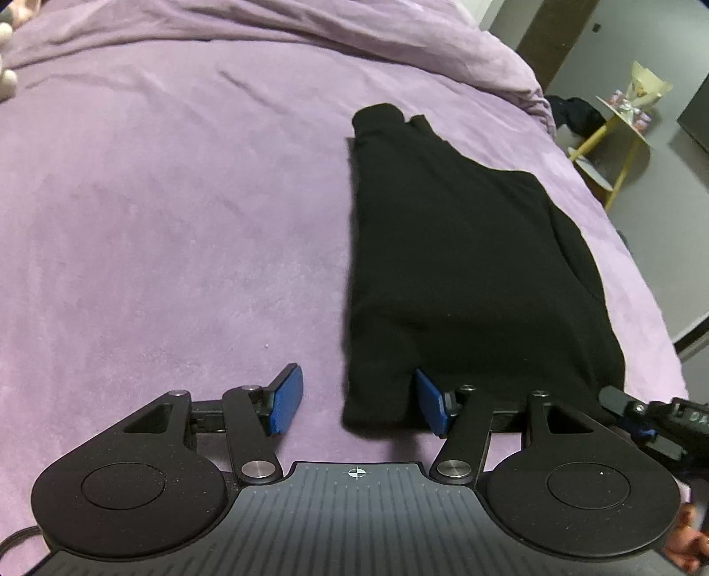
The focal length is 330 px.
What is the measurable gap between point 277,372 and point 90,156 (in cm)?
25.0

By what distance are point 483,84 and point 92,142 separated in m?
0.782

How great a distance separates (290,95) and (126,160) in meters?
0.206

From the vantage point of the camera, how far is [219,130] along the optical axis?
0.256 meters

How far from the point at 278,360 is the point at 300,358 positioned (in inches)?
0.44

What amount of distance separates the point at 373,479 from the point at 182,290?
0.475ft

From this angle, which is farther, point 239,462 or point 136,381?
point 136,381

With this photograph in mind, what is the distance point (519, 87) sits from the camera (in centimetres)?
65.3

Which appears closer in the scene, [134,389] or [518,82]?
[134,389]

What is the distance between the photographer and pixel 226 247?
18.6 centimetres

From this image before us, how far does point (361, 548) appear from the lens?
0.042m

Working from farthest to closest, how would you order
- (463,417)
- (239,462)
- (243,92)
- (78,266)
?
(243,92) > (78,266) > (463,417) > (239,462)

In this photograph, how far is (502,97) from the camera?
26.65 inches

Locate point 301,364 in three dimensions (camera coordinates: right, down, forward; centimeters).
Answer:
(-2.6, 3.4, 15.8)

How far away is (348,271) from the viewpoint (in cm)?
20.2

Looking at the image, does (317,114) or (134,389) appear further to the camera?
(317,114)

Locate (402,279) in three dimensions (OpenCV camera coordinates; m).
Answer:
(0.025, -0.008, 0.180)

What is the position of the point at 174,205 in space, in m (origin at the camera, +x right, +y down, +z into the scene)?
(-0.120, -0.059, 0.193)

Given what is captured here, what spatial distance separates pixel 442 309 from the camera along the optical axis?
0.559 ft

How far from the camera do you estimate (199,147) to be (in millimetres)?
235

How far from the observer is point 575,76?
5.838ft

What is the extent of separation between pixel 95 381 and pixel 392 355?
0.144 m

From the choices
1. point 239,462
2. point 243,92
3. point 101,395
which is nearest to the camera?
point 239,462
